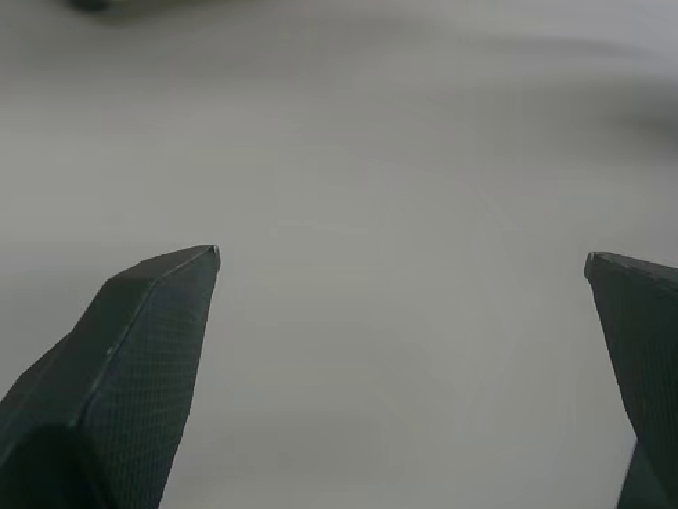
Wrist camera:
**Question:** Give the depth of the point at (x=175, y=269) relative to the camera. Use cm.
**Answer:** 8.2 centimeters

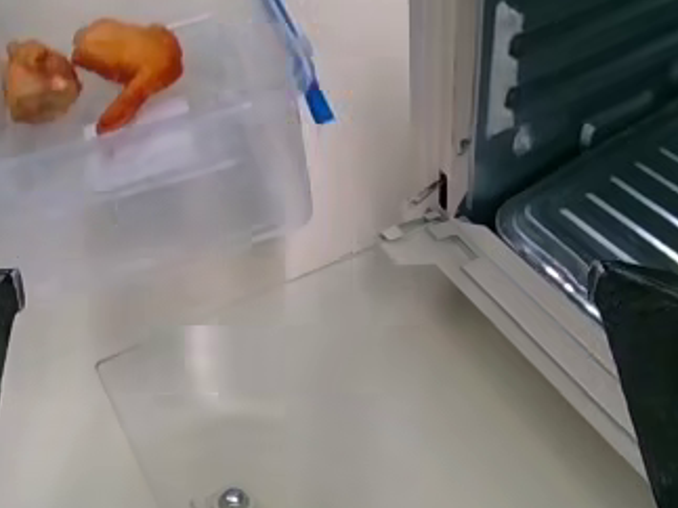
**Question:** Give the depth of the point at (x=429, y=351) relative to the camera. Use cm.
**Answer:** 32.8 centimeters

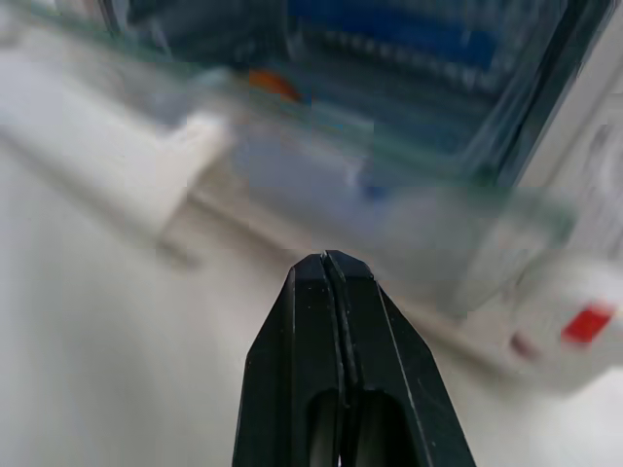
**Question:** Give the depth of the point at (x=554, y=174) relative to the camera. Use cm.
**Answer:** 12.1 centimeters

